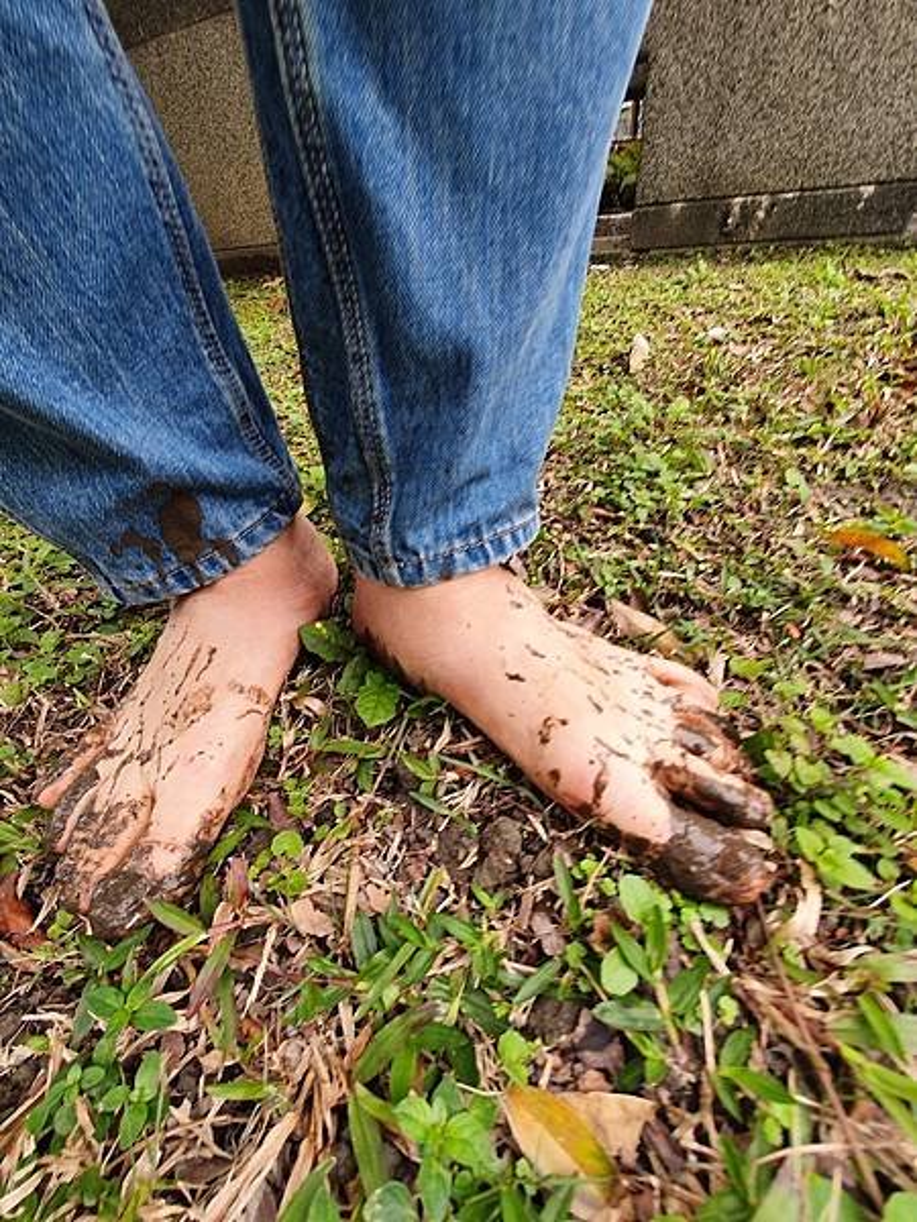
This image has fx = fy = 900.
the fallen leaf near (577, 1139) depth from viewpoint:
0.374 m
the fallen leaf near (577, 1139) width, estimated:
0.041 m
